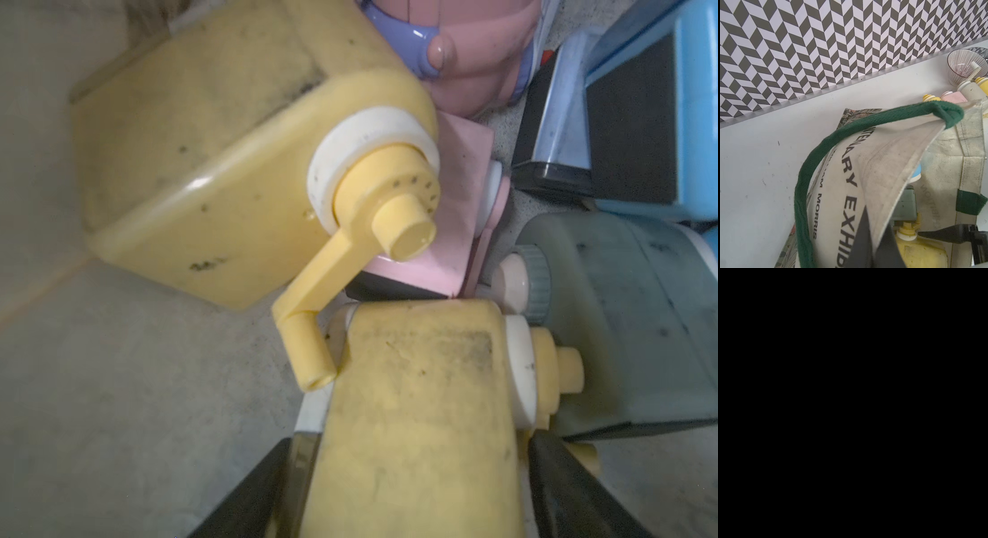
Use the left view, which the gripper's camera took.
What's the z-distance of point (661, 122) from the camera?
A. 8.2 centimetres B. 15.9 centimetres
A

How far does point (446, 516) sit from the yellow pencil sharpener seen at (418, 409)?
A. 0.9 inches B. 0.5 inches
A

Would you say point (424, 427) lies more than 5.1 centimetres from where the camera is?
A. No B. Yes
B

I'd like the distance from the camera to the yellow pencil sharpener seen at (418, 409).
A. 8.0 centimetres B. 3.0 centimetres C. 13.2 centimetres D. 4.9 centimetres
A

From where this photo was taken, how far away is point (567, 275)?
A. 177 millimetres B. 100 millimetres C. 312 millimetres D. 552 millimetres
B

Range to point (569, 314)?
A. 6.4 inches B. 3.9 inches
B

